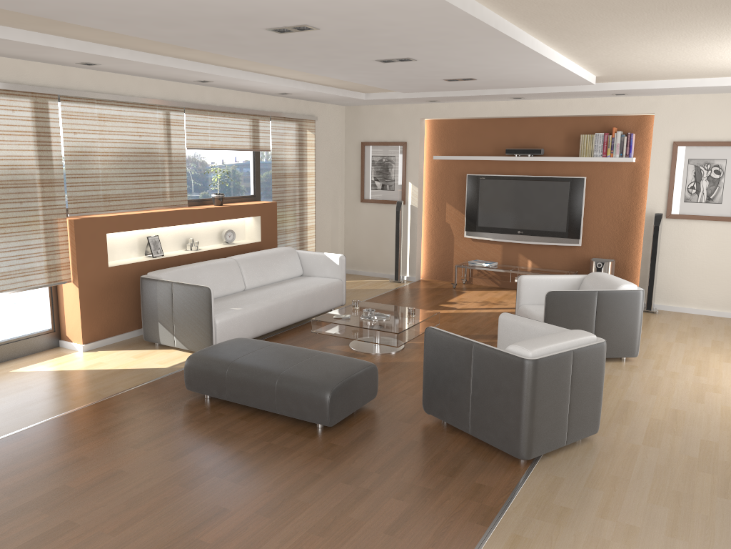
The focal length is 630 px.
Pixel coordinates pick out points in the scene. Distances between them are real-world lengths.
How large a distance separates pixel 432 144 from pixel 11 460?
6824 mm

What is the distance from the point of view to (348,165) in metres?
9.51

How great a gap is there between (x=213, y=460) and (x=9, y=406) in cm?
181

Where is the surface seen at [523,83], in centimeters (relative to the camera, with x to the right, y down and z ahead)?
(159, -191, 636)

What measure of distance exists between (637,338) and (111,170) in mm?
5034

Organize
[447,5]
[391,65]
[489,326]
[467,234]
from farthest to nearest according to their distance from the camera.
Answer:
[467,234] → [489,326] → [391,65] → [447,5]

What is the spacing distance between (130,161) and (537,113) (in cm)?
493

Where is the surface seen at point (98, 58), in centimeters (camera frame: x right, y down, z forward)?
(-211, -170, 499)

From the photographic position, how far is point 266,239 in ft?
26.0

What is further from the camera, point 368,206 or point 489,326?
point 368,206

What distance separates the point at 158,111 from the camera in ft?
20.8

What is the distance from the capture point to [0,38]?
4194mm

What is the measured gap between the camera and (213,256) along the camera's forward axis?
23.4 feet

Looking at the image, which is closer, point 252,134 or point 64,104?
point 64,104

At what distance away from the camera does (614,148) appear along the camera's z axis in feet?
25.3

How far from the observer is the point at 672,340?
6.35 meters

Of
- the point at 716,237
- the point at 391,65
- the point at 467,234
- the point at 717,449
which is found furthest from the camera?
the point at 467,234

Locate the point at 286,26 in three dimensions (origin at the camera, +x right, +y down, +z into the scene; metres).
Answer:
(-0.46, -1.44, 3.69)

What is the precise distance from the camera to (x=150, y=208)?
20.9ft

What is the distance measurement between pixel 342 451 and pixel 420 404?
93 centimetres

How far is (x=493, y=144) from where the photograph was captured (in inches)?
339

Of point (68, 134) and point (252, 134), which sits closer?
point (68, 134)

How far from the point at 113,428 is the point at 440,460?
2.14 meters
